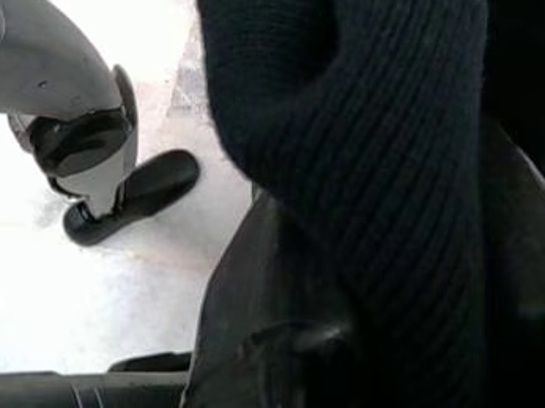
Input: Which has the larger depth value, point (51, 359) or point (24, 402)?
Output: point (51, 359)
Input: Give the depth of point (290, 43) relative to the camera. Answer in m.
Output: 0.061
Input: Depth check: is point (84, 169) in front of point (210, 159) from the camera's point of view? Yes or no?
Output: Yes
